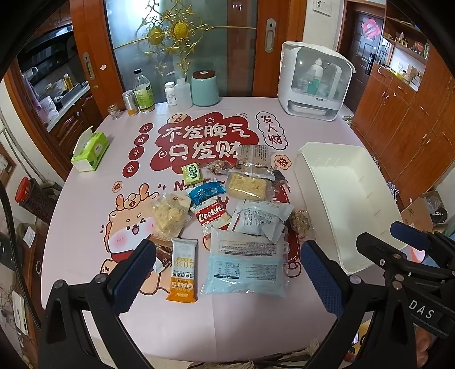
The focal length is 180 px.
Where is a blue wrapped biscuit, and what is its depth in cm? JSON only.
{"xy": [206, 193], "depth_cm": 37.9}
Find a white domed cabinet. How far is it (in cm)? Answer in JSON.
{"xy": [315, 83], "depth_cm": 48.8}
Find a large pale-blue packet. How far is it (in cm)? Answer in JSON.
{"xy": [244, 269], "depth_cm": 28.1}
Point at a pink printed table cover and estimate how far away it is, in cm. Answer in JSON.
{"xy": [85, 226], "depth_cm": 34.5}
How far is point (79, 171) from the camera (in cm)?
45.2
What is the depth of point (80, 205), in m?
0.381
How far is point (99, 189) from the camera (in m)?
0.411
